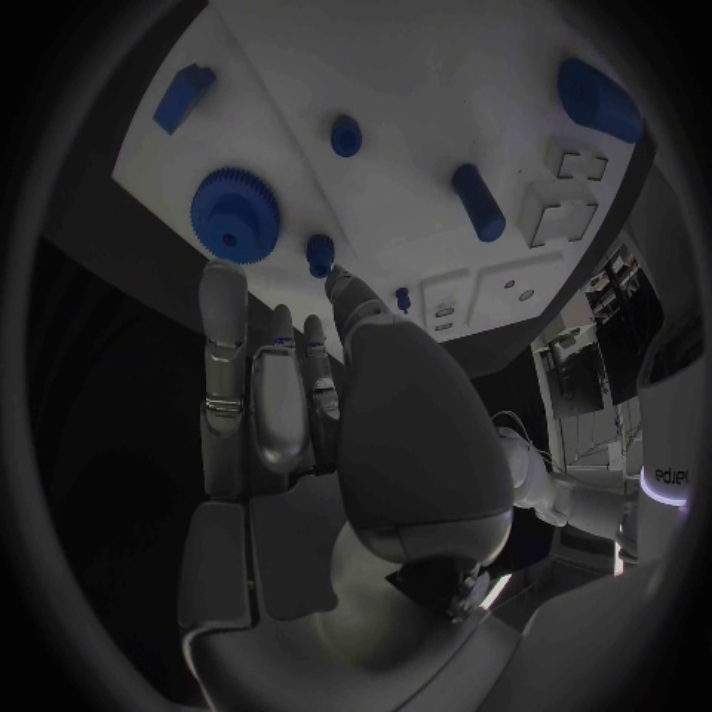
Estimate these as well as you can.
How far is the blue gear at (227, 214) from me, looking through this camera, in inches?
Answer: 3.5in.
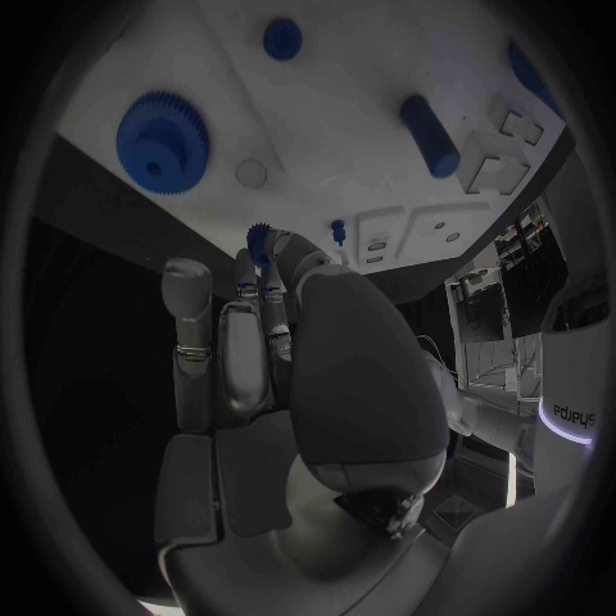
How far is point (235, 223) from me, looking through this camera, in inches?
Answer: 6.0in.
